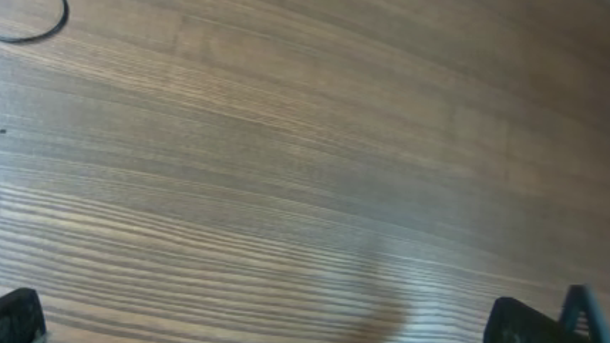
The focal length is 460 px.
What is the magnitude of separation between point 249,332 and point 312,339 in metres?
0.070

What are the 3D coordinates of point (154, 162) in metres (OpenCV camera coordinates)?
(-0.152, -0.009, 0.456)

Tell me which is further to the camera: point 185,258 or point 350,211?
point 350,211

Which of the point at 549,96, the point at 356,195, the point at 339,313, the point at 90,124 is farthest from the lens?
the point at 549,96

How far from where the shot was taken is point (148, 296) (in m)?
0.432

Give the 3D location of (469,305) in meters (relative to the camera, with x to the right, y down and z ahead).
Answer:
(0.202, 0.165, 0.591)

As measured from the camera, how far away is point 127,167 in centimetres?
44.4

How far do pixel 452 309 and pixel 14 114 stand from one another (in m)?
0.528

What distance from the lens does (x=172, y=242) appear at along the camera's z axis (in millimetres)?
450

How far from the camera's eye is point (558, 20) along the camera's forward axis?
2.552 ft

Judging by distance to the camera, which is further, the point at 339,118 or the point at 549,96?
the point at 549,96

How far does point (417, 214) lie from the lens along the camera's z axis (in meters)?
0.582

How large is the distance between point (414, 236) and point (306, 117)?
196 millimetres

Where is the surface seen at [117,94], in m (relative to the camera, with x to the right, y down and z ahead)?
(-0.191, -0.078, 0.453)

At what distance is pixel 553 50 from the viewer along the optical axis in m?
0.758

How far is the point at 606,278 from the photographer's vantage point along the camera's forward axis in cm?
70.5

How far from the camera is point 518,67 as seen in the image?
713mm

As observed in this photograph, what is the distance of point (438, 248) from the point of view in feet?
1.924

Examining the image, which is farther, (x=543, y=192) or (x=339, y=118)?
(x=543, y=192)

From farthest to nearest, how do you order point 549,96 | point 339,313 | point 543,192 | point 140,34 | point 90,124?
1. point 549,96
2. point 543,192
3. point 339,313
4. point 140,34
5. point 90,124

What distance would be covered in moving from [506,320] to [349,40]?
53.2 cm

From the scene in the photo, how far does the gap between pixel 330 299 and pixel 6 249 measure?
32.2 cm

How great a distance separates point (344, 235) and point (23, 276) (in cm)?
32.6
